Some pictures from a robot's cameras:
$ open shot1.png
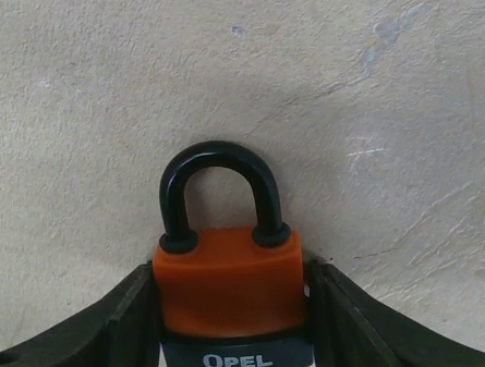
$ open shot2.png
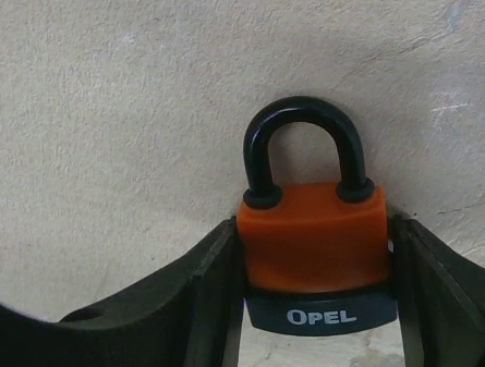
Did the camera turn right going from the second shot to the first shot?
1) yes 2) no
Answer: 1) yes
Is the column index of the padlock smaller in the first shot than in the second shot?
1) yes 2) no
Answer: 1) yes
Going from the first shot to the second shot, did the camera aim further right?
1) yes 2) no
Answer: 2) no
